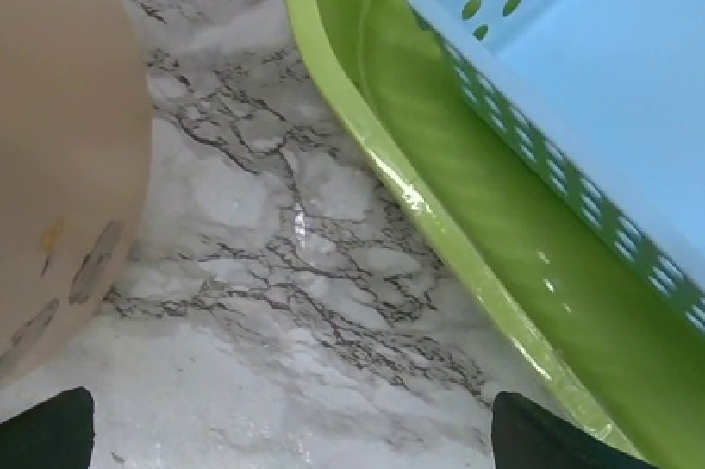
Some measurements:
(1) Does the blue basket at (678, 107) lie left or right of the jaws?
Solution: right
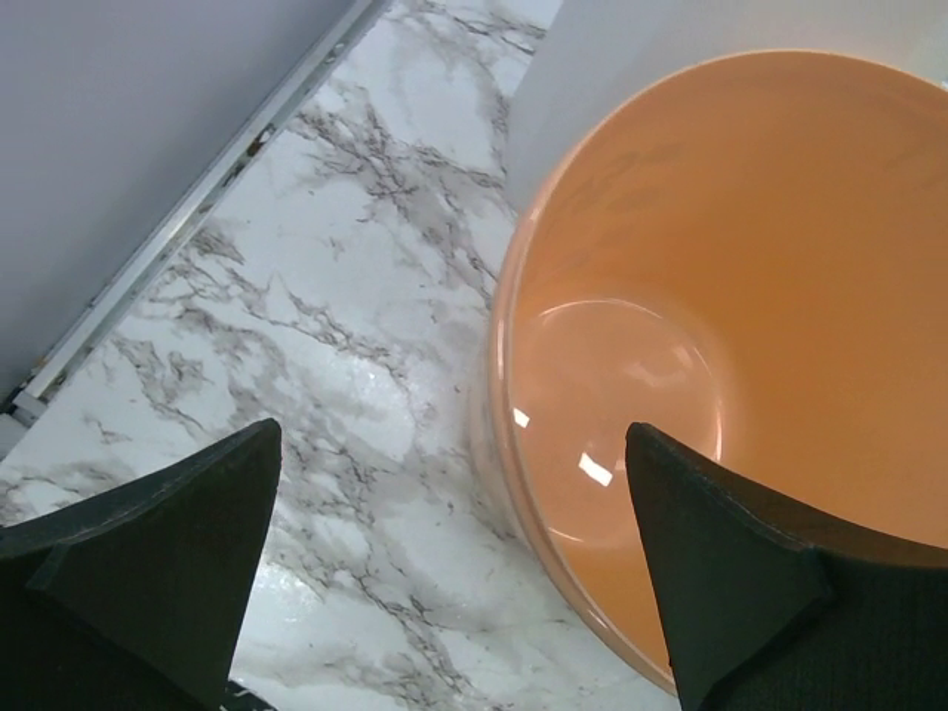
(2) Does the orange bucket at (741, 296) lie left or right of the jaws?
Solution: right
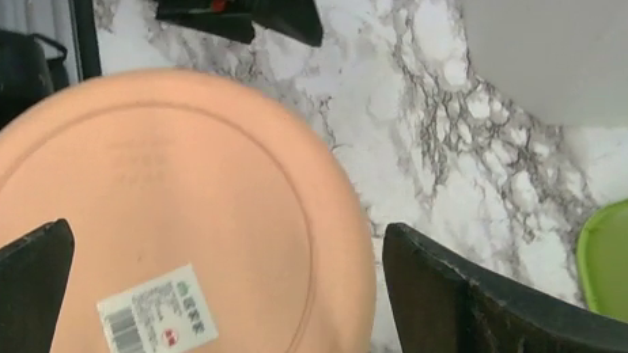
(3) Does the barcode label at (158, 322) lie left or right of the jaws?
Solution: left
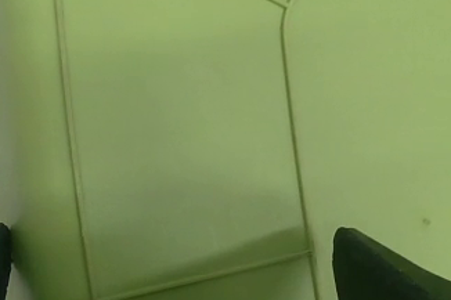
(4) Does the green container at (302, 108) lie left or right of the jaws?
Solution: right
